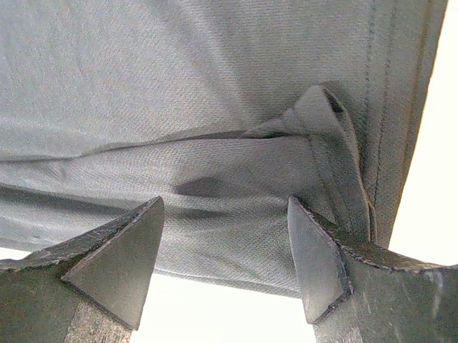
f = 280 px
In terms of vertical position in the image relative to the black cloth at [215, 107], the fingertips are further down.
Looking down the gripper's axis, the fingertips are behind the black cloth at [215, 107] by 2.9 centimeters.
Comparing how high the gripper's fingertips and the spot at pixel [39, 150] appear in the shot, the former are lower.
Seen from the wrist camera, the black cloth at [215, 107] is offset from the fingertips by 0.5 centimeters to the left.
